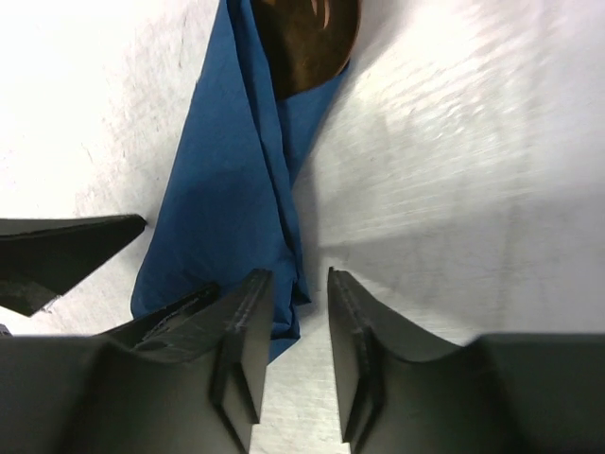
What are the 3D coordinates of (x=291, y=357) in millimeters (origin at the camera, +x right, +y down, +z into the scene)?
(-5, 69, 194)

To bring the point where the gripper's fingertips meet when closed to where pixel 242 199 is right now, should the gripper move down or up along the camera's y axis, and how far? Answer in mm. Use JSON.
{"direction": "up", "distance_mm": 31}

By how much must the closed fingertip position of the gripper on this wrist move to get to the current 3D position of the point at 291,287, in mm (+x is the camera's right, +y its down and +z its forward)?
(-1, 8, 13)

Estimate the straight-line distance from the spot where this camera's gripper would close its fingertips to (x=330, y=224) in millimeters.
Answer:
26

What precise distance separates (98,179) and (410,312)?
203mm

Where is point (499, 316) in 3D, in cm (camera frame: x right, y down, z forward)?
(7.1, 3.2, 13.2)

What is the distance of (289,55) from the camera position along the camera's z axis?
0.137 m

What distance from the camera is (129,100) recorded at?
197 millimetres

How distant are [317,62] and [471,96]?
54mm

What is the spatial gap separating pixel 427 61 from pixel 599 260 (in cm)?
8.0

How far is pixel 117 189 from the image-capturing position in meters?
0.228

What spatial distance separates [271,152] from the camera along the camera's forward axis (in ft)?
0.492

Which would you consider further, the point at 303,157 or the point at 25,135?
the point at 25,135

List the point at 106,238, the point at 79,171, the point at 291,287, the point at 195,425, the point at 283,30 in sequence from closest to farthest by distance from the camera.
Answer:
1. the point at 195,425
2. the point at 283,30
3. the point at 291,287
4. the point at 106,238
5. the point at 79,171

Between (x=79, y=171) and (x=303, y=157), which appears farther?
(x=79, y=171)

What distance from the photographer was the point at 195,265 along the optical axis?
194 mm

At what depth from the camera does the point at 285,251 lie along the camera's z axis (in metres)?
0.161

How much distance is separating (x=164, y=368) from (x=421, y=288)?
119 mm

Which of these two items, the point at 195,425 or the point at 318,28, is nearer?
the point at 195,425

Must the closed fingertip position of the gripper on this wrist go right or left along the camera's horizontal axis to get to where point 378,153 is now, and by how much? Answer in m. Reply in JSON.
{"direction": "right", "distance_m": 0.031}

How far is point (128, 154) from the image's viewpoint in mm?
212

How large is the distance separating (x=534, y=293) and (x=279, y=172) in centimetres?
10.2

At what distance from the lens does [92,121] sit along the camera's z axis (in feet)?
0.721

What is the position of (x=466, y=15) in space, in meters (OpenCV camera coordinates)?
(0.049, -0.062, 0.109)

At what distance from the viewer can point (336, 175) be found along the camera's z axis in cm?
14.8

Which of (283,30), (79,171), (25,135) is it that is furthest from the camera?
(25,135)

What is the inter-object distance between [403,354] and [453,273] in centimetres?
8.3
